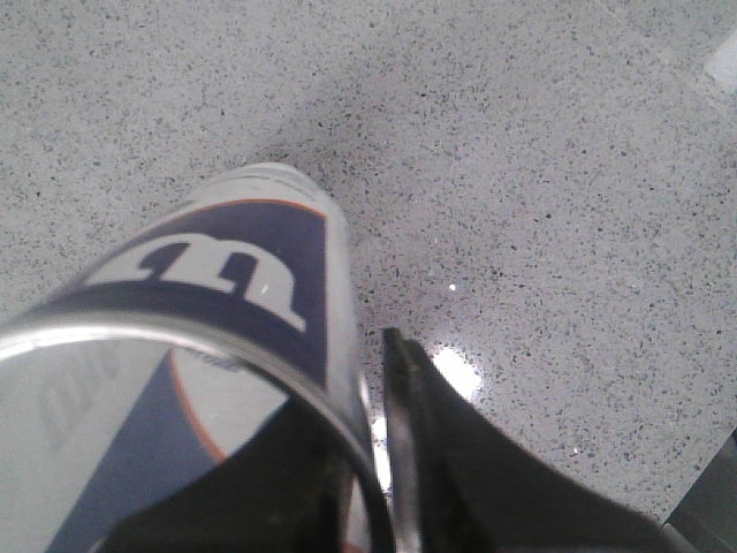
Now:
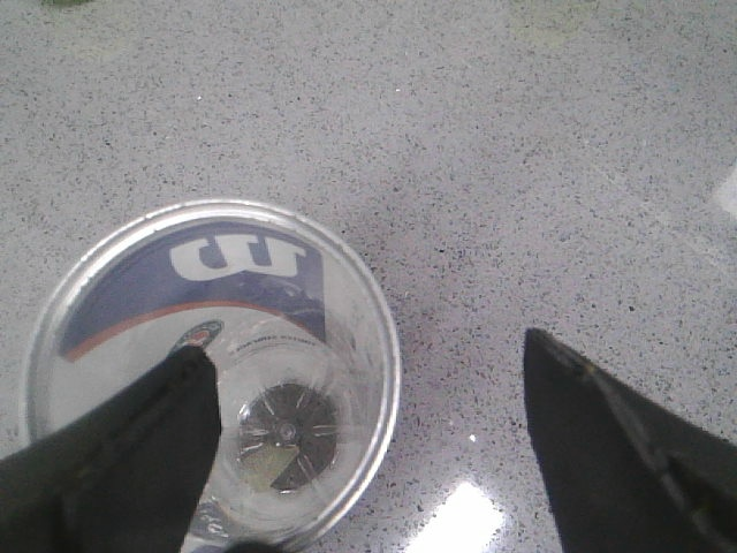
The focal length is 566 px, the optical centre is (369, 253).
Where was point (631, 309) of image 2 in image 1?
[623, 154]
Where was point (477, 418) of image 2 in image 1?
[457, 268]
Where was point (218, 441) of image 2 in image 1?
on the gripper
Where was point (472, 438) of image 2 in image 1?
[452, 287]
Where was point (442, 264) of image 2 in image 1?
[424, 109]
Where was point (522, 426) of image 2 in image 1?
[502, 275]
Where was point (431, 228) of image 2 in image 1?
[412, 70]
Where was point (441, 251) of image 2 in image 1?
[423, 95]
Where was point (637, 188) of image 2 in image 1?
[639, 22]
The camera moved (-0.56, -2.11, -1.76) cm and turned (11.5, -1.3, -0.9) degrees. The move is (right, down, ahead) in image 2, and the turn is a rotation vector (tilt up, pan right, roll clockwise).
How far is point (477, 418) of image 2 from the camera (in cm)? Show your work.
In image 1: (457, 268)
Lens distortion: small
Without the rotation = (457, 268) rotated by (-11.5, 1.3, 0.9) degrees = (472, 386)
Shift in y = 386 - 418 = -32 px
Pixels from centre = 386 - 253 = 133 px
Depth = (focal length × move down - pixels from centre × move ahead) / shift = (566 × (-2.11) - 133 × (-1.76)) / (-32) = (-1194.26 - (-234.08)) / (-32) = -960.18 / (-32) = 30.0 cm
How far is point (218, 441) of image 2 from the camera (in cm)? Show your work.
In image 1: it moves with the camera, so can't triangulate
Depth by eye ≈ 11.2 cm
